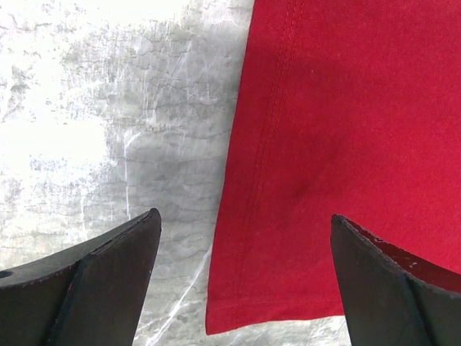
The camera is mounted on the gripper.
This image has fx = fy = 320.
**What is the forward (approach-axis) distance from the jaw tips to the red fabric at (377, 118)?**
0.071 m.

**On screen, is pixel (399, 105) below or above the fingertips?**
Above.

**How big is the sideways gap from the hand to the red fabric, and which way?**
0.077 m right.

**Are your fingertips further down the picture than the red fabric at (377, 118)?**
Yes.

